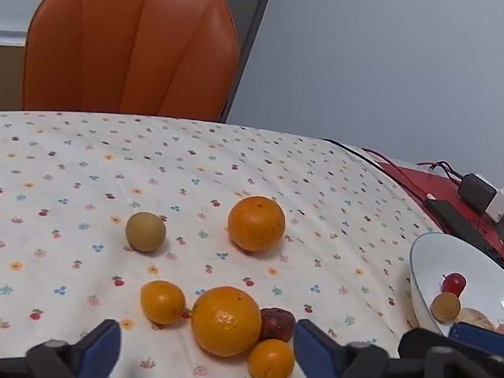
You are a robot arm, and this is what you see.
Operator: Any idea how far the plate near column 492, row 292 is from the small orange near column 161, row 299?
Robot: Looks like 35.3 cm.
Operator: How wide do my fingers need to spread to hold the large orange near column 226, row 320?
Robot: Just about 3.8 cm.
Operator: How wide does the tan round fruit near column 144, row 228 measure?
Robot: Looks like 2.7 cm.
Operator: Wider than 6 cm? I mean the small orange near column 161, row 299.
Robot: No.
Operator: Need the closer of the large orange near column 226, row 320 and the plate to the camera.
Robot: Going with the large orange.
